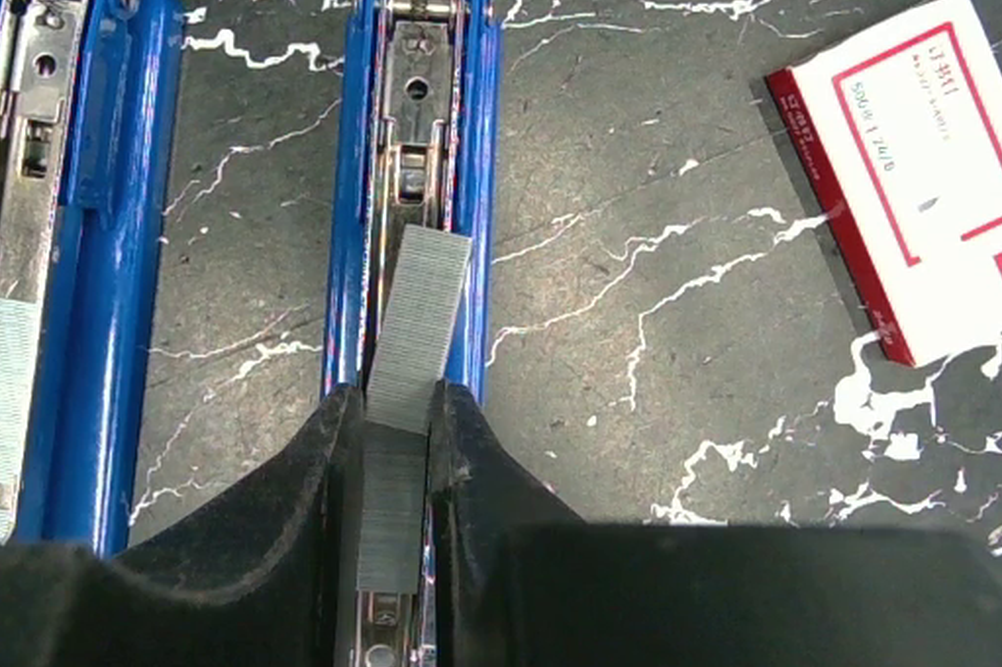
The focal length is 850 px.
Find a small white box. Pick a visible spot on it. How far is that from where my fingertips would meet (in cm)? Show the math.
Where the fingertips would meet: pixel (397, 401), depth ≈ 14.9 cm
Small white box: pixel (895, 104), depth ≈ 17.0 cm
Forward = object depth - fingertip depth = 17.0 - 14.9 = 2.1 cm
Right of the fingertips ≈ 9.9 cm
Down from the fingertips ≈ -5.7 cm
Distance = √(forward² + right² + down²) = √(2.1² + 9.9² + (-5.7)²) = 11.6 cm
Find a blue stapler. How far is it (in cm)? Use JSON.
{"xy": [75, 116], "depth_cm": 15.6}
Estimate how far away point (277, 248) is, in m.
0.185
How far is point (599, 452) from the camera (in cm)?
18.8
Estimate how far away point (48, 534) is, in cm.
17.8
